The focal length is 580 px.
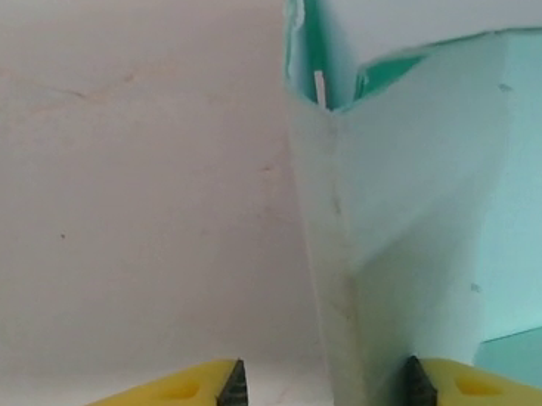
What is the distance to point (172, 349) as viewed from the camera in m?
0.146

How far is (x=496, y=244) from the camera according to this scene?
13.7cm

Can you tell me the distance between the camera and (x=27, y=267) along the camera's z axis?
0.485 feet

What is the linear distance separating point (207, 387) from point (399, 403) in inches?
1.33

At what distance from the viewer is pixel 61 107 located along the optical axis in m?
0.150

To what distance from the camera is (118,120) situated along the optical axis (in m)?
0.150

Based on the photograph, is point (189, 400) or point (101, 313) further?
point (101, 313)

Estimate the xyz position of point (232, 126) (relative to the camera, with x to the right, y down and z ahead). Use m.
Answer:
(-0.010, -0.020, 0.149)

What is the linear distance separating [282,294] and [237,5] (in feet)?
0.249

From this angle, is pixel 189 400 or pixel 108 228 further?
pixel 108 228

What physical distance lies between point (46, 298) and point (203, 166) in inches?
1.96

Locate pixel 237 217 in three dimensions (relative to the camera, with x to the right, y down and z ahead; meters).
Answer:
(-0.008, 0.004, 0.148)

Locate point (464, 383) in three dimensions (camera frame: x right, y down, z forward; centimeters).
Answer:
(2.7, 2.5, 8.0)

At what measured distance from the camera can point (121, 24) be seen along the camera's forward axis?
15.1 cm

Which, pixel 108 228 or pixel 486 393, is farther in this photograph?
pixel 108 228

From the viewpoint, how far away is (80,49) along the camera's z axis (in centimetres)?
15.1

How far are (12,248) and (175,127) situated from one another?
4.9 cm

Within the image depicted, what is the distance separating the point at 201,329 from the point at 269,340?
0.017m

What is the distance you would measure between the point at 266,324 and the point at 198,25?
78 mm

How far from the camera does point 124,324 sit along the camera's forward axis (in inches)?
5.77

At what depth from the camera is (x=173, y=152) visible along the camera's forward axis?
149mm
